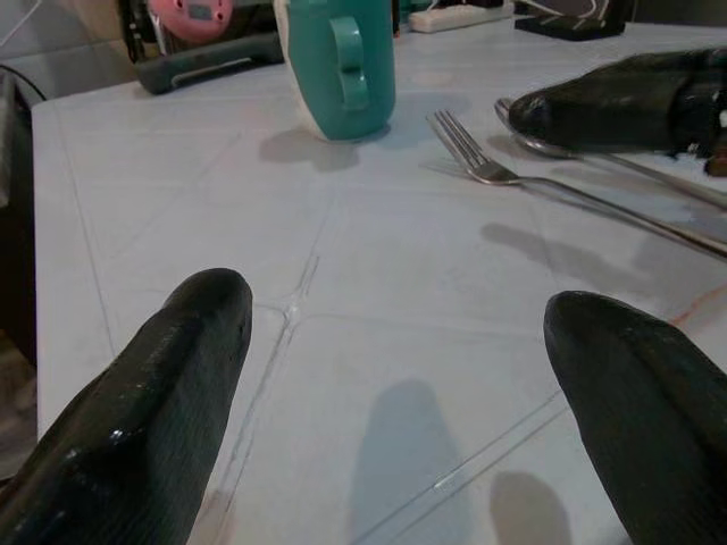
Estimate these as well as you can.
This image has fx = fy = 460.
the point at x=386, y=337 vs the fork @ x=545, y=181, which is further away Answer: The fork @ x=545, y=181.
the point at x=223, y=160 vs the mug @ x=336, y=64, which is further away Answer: The point at x=223, y=160.
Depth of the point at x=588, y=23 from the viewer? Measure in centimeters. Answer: 59.9 cm.
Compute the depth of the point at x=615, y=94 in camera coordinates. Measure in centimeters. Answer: 16.1 cm.
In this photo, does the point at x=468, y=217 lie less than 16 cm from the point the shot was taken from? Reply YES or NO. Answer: NO.
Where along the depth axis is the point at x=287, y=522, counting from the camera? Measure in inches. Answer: 4.8 in.
